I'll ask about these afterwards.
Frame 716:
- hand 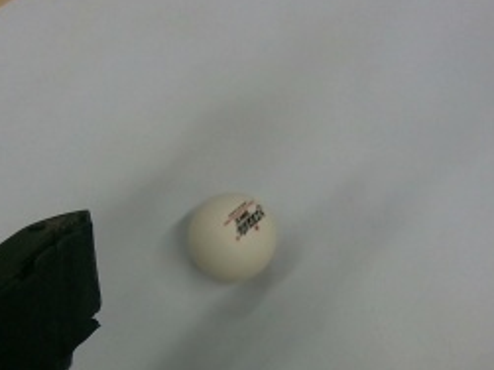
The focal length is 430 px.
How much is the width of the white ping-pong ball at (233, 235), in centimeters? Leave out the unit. 3.9
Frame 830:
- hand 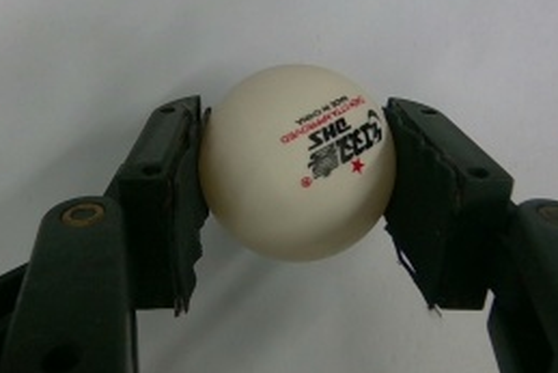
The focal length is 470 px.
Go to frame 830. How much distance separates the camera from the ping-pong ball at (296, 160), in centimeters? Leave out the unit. 7.0
